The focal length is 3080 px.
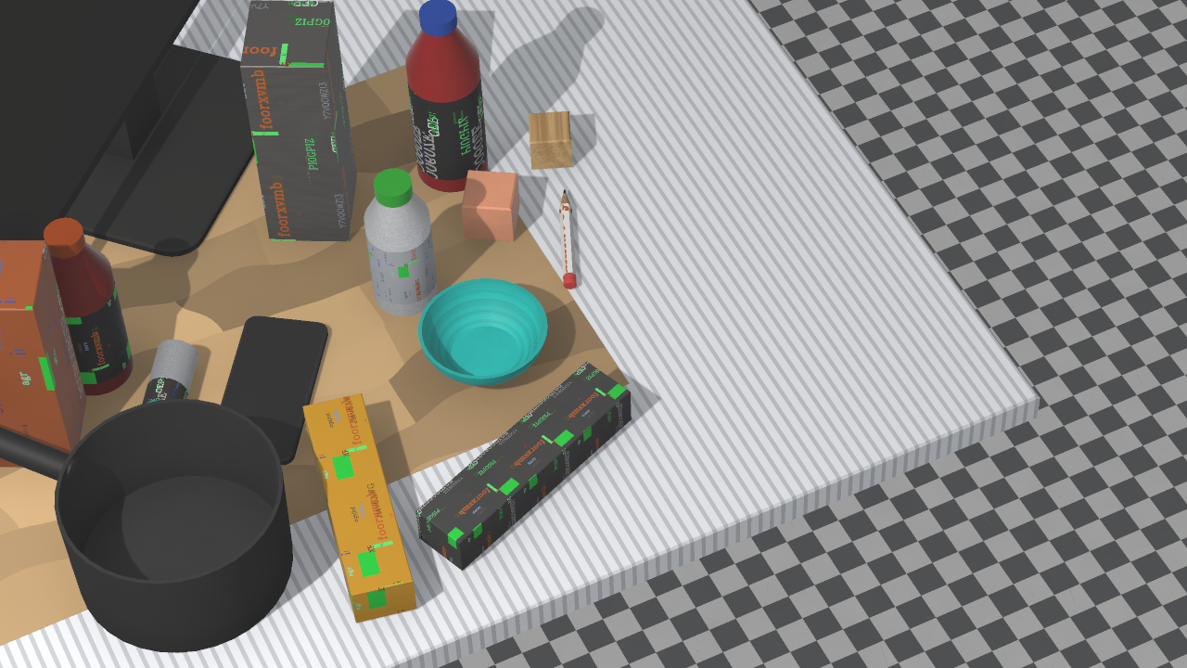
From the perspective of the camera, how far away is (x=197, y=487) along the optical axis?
94.62 inches

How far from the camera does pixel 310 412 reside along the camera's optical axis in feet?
7.885

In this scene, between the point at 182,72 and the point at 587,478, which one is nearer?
the point at 587,478

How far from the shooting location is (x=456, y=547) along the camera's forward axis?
91.76 inches

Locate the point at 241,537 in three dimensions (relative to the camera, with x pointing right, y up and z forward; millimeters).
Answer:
(-271, -157, 2372)

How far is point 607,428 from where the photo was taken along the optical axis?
7.914 ft

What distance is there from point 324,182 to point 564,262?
207 mm

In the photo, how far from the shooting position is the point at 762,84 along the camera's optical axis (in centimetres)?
266.3

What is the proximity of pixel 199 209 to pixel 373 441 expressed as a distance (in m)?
0.313

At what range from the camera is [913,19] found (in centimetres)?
396.9

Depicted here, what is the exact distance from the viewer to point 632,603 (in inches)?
134.36

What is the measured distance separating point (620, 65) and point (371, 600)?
23.79 inches

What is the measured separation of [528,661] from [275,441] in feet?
3.278

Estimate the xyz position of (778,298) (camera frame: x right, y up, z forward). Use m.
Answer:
(0.151, 0.029, 2.512)

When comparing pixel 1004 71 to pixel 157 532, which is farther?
pixel 1004 71

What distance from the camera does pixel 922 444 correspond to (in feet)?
7.924

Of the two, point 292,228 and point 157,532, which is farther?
point 292,228
